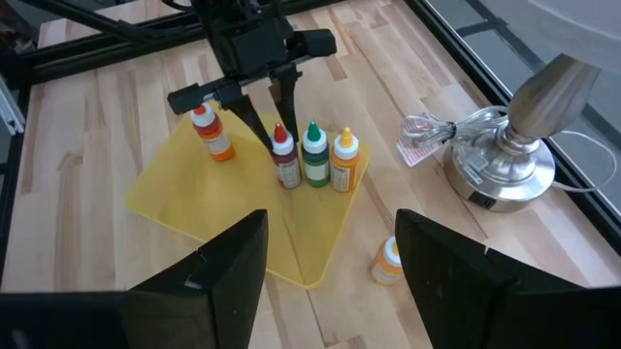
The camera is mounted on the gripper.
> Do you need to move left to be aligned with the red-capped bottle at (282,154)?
yes
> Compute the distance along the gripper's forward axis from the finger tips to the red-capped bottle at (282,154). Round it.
0.25 m
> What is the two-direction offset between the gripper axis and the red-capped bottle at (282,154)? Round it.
0.04 m left and 0.05 m down
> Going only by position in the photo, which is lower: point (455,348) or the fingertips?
point (455,348)
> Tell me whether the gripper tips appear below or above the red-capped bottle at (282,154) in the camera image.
below
